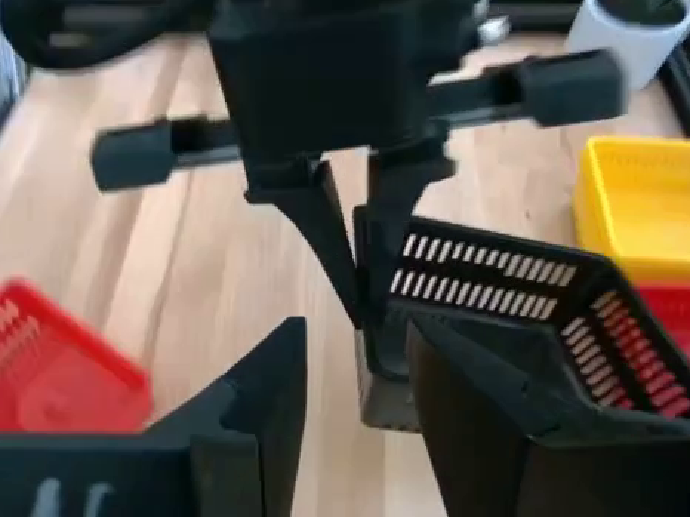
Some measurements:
Would the gripper still be short of the black basket at (x=474, y=271) after advancing 90 millimeters in the direction it points?
Yes.
fingers to the red basket at (x=22, y=375) how far
Give it in millimeters.
371
so is the yellow basket at (x=678, y=199) left of the tool tip or what
No.
Going 100 millimeters along the direction the fingers point: short of the yellow basket at (x=678, y=199) still?
Yes.
